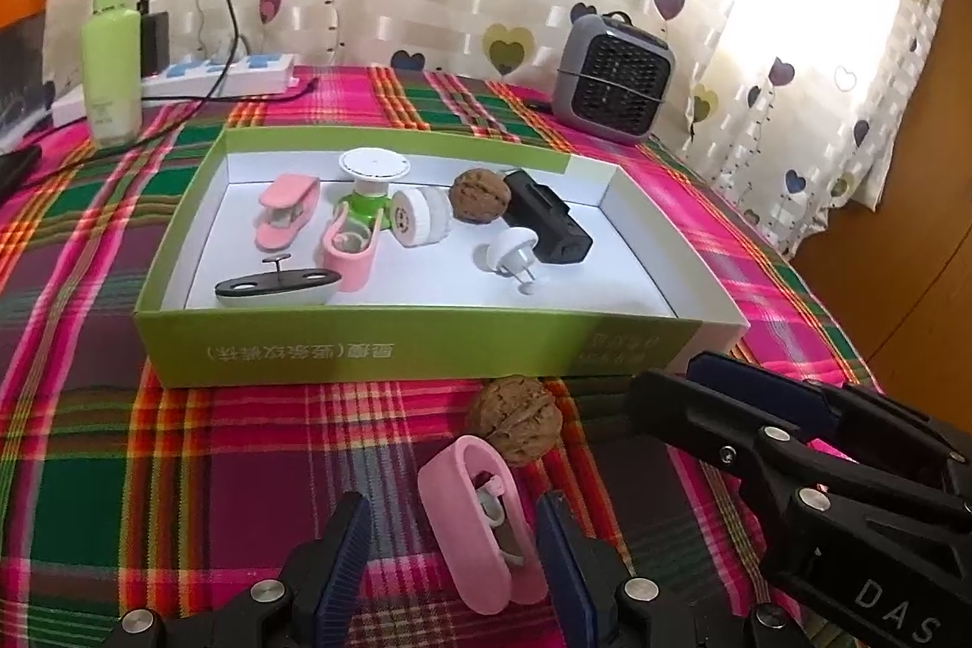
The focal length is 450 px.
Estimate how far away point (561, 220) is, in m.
0.218
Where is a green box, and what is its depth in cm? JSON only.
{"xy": [379, 351], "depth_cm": 14.0}
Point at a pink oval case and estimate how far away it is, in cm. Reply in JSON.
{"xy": [480, 529], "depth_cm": 10.9}
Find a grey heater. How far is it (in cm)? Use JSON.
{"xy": [614, 79], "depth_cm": 35.0}
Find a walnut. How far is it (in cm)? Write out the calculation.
Position in the image: (514, 419)
Opposite edges: (480, 390), (555, 446)
Size in the image = √((555 - 480)² + (446 - 390)²) = 94 px
Real size ≈ 2.9 cm
Depth = focal length · real size / size in the image = 450 · 2.9 / 94 = 13.9 cm
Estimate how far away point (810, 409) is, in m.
0.111
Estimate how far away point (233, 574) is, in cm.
10.6
